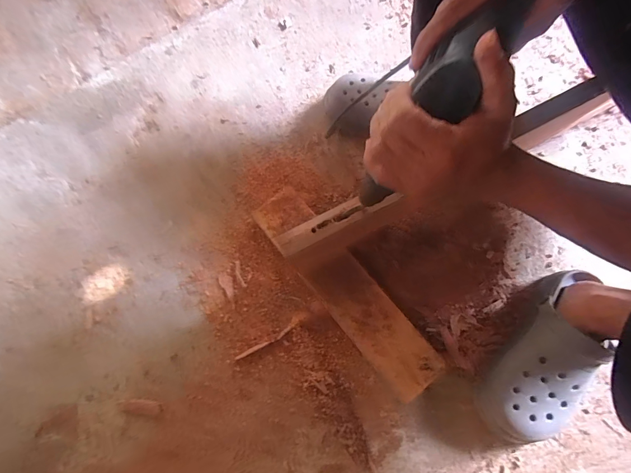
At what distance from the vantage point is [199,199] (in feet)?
1.943

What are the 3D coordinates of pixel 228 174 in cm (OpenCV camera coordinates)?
(-15.7, -11.2, 60.8)

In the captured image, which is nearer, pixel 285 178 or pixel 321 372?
pixel 321 372

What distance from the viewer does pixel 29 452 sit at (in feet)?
1.552

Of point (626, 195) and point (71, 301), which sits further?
point (71, 301)

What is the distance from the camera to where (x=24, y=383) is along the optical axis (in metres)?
0.496

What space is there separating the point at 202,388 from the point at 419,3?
0.647 meters

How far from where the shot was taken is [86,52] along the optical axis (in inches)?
29.83

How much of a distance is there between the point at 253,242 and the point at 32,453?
426 millimetres

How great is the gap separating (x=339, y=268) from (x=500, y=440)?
325 mm

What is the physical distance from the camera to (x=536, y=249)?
556 mm

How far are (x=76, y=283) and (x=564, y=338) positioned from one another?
0.724 metres

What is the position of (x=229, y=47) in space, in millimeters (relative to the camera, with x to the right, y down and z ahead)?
(-180, -394, 704)

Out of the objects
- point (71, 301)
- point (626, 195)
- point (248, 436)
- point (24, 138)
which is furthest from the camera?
point (24, 138)

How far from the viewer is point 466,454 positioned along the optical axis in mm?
466

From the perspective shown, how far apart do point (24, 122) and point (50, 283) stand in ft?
1.103

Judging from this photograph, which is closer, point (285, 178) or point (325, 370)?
point (325, 370)

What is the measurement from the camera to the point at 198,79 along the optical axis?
67.7 cm

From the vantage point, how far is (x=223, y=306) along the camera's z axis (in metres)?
0.533

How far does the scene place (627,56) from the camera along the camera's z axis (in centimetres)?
44.1

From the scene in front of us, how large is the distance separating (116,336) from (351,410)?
370mm

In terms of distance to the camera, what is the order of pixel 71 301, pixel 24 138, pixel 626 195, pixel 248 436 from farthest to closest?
1. pixel 24 138
2. pixel 71 301
3. pixel 248 436
4. pixel 626 195

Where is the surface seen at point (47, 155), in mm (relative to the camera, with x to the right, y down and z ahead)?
(-498, -150, 627)
